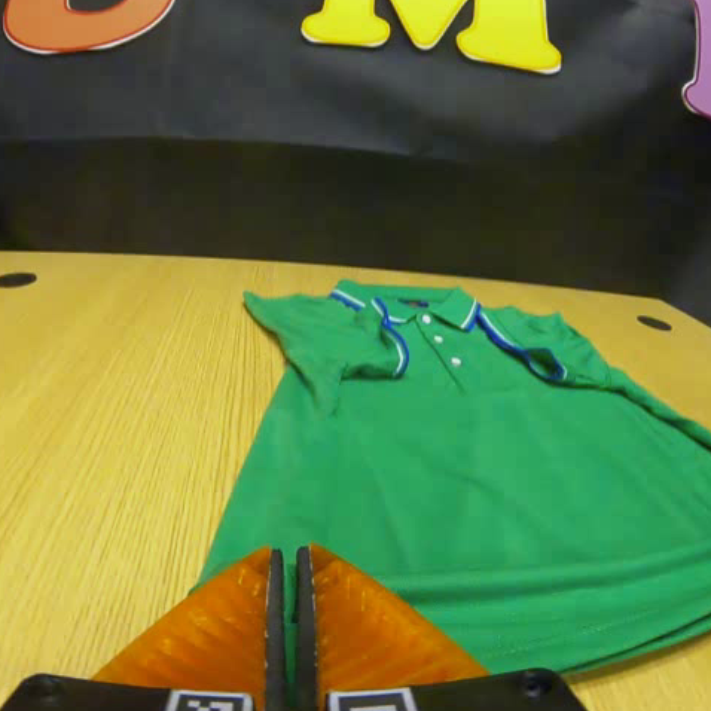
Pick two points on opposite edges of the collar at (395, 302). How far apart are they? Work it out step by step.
Actual size: about 15.5 cm
Endpoints: (332, 296), (477, 311)
Size in pixels = sqrt((477 - 332)^2 + (311 - 296)^2) = 146 px
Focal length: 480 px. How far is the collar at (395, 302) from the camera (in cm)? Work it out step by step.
Distance = focal length * actual size / size in pixels = 480 * 15.5 / 146 = 51.0 cm
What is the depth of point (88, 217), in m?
0.616
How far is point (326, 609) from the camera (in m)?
0.102
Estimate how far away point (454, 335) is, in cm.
43.5
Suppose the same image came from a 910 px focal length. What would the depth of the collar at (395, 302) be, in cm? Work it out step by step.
Distance = focal length * actual size / size in pixels = 910 * 15.5 / 146 = 96.6 cm
